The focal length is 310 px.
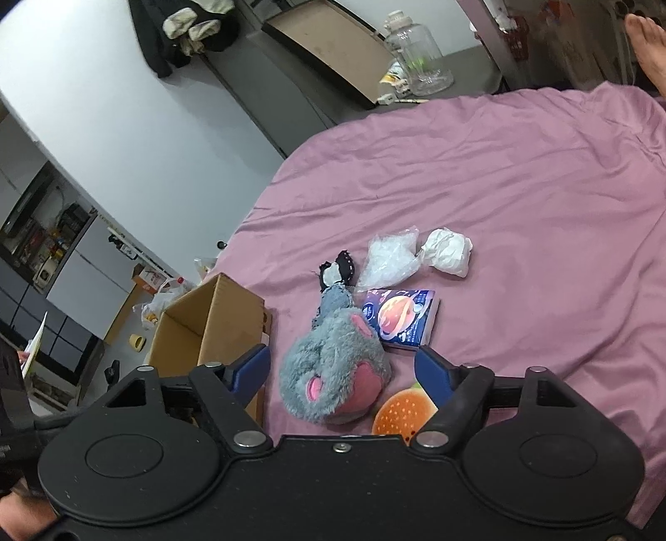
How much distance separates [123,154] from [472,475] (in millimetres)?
1592

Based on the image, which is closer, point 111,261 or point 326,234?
point 326,234

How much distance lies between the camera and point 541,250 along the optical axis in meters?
0.24

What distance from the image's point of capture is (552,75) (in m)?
0.62

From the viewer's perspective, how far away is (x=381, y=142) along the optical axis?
1.728ft

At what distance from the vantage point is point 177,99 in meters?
1.23

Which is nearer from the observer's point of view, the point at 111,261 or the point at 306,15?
the point at 306,15

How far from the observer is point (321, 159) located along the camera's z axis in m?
0.61

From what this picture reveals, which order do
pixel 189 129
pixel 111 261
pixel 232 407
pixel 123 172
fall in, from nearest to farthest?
pixel 232 407
pixel 123 172
pixel 189 129
pixel 111 261

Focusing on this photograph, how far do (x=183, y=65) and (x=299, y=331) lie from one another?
158.7cm

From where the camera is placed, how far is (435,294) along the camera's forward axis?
0.865 ft

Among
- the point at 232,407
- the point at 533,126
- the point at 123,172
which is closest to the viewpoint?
the point at 232,407

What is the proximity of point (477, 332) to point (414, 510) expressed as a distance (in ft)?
0.73

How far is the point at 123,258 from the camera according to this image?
207.7 centimetres

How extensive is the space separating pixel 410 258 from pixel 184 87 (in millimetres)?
1601

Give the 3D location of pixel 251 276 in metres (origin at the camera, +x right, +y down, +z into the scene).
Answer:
(-0.151, 0.001, 0.498)

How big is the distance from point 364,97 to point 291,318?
26.29 inches

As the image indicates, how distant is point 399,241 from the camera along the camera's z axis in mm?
310

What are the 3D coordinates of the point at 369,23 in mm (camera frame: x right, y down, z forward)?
(94, -882, 825)

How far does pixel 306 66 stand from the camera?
716 millimetres

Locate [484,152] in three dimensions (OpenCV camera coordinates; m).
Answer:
(0.189, -0.164, 0.363)

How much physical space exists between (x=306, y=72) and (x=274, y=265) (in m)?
0.60

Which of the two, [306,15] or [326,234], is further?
[306,15]
